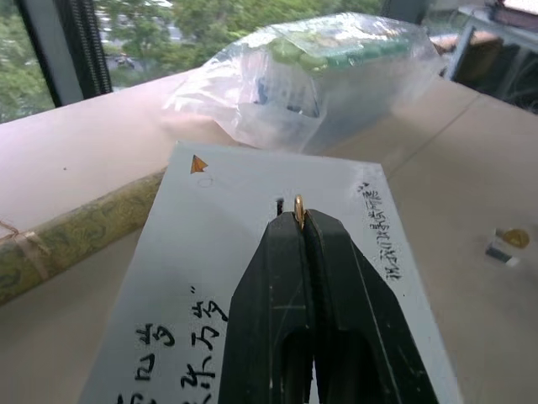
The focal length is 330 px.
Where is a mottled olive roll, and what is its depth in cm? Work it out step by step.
Position in the image: (68, 240)
Edges: (68, 212), (91, 254)
Apparent size = √((91 - 68)² + (254 - 212)²) = 48 px
True size ≈ 3.9 cm
Distance from the camera = focal length × true size / apparent size = 330 × 3.9 / 48 = 26.8 cm
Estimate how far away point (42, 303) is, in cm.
24.0
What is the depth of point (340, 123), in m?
0.433
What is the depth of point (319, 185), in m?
0.167
